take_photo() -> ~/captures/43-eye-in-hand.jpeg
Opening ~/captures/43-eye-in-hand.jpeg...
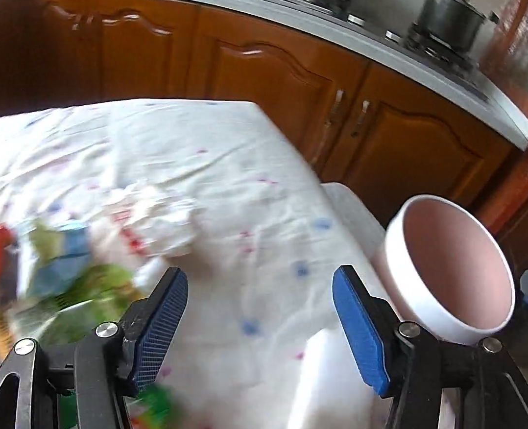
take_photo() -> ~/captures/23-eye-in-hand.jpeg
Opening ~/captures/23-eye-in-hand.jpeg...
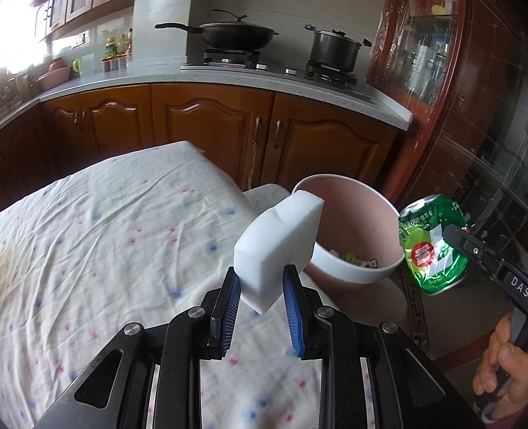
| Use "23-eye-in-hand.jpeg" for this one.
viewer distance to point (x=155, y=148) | 0.394 m |
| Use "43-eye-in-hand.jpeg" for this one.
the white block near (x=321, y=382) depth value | 0.171 m |
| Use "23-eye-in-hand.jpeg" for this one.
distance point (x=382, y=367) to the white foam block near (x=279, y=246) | 0.066 m |
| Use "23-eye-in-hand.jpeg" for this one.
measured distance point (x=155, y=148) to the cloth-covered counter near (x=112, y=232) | 0.223 m |
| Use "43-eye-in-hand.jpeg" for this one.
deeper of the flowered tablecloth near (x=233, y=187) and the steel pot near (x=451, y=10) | the steel pot |
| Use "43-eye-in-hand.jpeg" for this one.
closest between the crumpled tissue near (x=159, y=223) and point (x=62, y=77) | the crumpled tissue near (x=159, y=223) |
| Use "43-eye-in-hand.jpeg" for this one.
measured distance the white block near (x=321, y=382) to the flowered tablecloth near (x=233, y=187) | 0.207 m |
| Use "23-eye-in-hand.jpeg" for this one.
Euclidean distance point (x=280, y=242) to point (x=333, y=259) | 0.167 m |
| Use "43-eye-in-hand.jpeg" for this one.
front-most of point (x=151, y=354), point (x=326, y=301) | point (x=151, y=354) |
